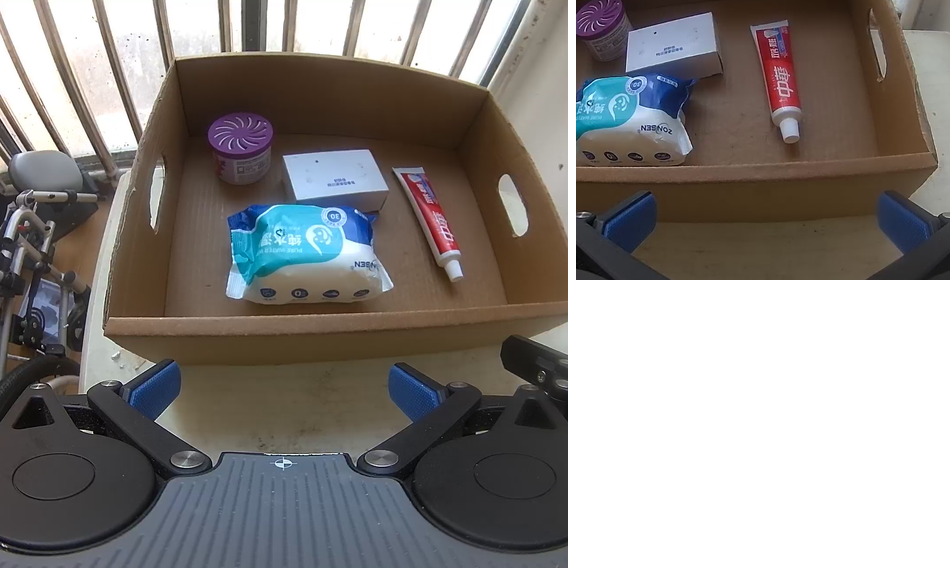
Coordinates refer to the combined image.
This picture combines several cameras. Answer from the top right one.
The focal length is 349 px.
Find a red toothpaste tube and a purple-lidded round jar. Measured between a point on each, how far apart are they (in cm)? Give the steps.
Red toothpaste tube: pixel (779, 85), depth ≈ 31.5 cm
Purple-lidded round jar: pixel (602, 27), depth ≈ 34.0 cm
Gap in the image plane ≈ 20.2 cm
Depth gap = 34.0 - 31.5 = 2.5 cm
Total distance = √(gap in the image plane² + depth gap²) = √(20.2² + 2.5²) = 20.4 cm
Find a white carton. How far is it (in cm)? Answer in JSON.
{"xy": [674, 50], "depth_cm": 33.2}
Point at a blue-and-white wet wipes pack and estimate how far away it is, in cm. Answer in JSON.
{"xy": [627, 120], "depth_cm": 27.1}
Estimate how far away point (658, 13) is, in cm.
40.7
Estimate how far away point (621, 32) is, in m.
0.36
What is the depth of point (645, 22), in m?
0.40
